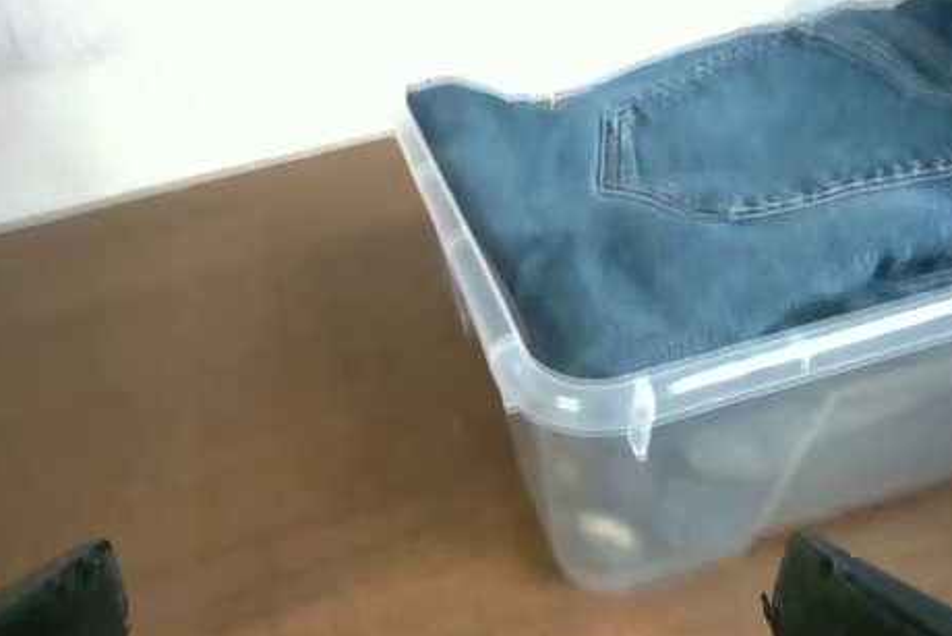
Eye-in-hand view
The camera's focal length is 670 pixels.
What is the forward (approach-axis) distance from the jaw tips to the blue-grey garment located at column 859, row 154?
0.205 m.
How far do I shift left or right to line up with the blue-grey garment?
Right 0.164 m.
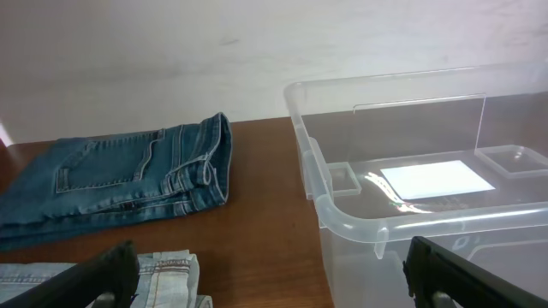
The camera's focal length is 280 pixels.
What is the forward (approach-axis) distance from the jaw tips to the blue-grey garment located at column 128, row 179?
0.260 m.
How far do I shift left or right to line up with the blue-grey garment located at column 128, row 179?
Left 0.204 m.
